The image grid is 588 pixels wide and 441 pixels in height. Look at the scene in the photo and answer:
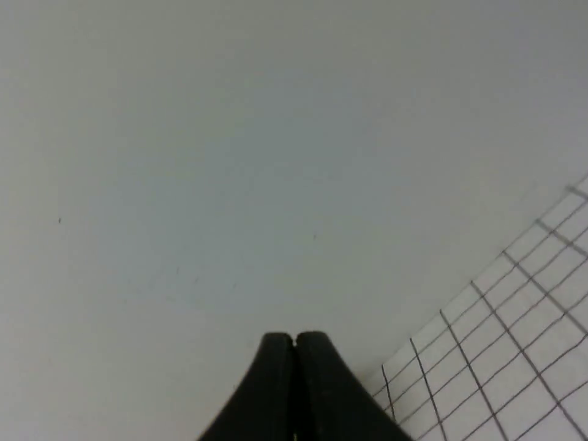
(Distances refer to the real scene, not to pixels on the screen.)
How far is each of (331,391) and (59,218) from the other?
0.481m

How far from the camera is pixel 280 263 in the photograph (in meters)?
0.573

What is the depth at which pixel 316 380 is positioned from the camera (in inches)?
3.65

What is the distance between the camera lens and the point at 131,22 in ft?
1.433

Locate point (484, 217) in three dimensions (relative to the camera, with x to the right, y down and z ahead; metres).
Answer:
(0.199, -0.003, 0.590)

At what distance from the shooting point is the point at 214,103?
48.4cm

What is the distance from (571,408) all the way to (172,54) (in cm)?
40.1

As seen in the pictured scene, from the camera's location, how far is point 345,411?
0.083m

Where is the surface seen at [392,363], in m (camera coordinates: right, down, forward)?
(0.116, 0.169, 0.656)

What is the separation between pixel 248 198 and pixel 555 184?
1.033ft

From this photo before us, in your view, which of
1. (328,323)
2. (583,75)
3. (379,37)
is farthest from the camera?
(328,323)

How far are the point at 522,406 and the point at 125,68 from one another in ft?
1.358

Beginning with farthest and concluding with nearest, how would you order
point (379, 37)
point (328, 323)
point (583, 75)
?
point (328, 323) > point (583, 75) > point (379, 37)

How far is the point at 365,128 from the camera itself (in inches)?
20.67

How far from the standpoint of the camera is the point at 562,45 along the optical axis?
1.735ft

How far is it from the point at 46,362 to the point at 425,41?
0.494 metres

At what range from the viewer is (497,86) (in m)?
0.535

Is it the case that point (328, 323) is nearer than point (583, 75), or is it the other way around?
point (583, 75)

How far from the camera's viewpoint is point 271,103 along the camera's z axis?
1.622 feet

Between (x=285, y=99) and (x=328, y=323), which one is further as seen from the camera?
(x=328, y=323)

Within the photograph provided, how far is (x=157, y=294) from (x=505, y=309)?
348mm

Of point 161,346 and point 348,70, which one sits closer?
point 348,70

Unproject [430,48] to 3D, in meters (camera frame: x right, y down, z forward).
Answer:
(0.120, -0.151, 0.499)
